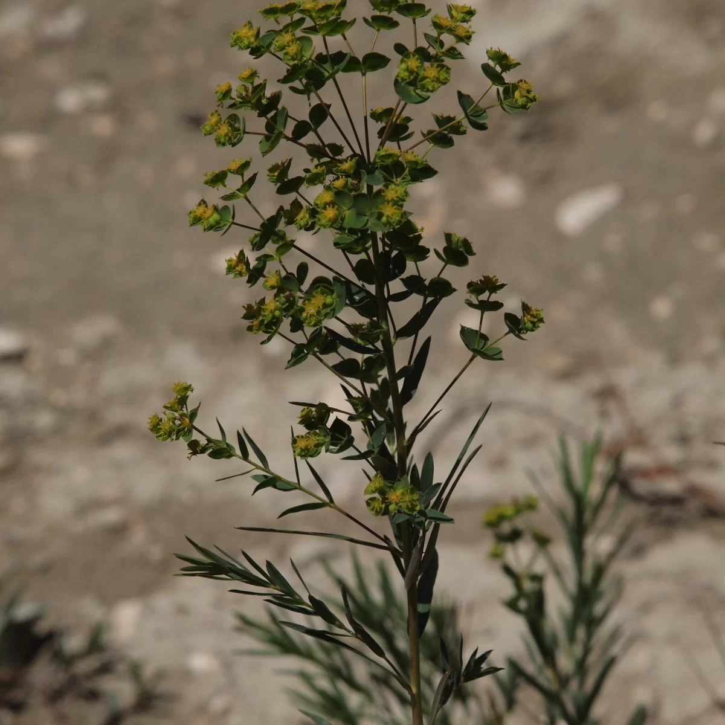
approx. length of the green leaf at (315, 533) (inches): 2
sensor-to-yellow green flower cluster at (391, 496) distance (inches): 17
